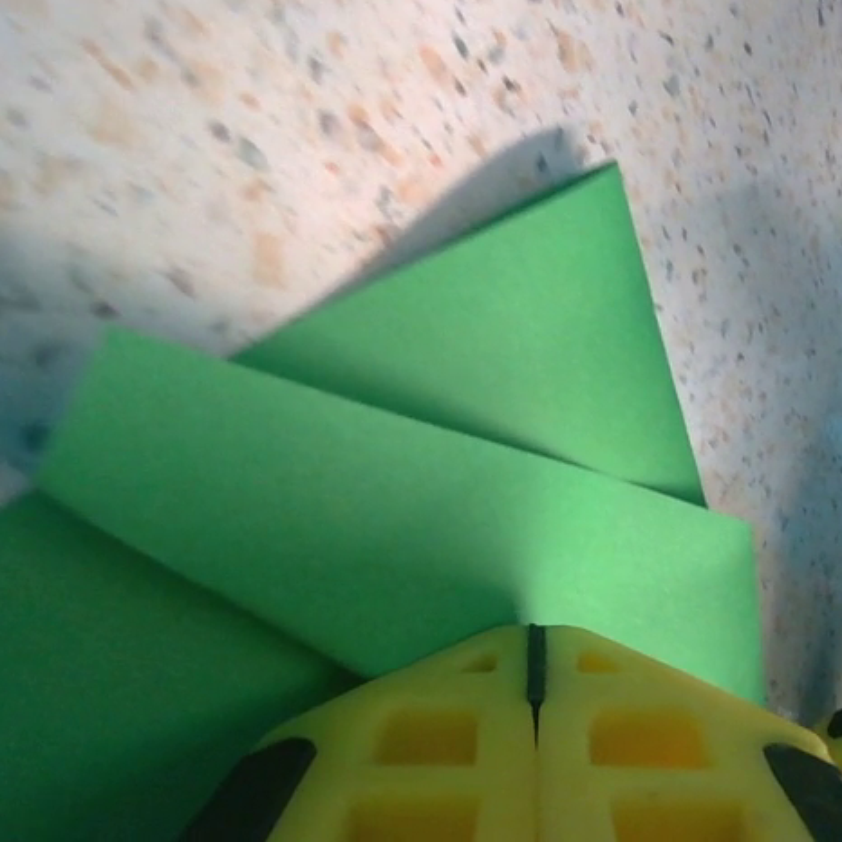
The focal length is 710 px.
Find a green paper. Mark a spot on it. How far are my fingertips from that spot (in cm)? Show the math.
Where the fingertips would meet: at (537, 665), depth ≈ 9.3 cm
Green paper: at (385, 535), depth ≈ 7.3 cm
Forward = object depth - fingertip depth = 7.3 - 9.3 = -2.0 cm
Right of the fingertips ≈ -1.6 cm
Down from the fingertips ≈ -2.1 cm
Straight-line distance = sqrt(forward^2 + right^2 + down^2) = sqrt((-2.0)^2 + (-1.6)^2 + (-2.1)^2) = 3.3 cm
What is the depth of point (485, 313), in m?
0.086
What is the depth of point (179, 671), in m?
0.061
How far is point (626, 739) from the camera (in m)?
0.071
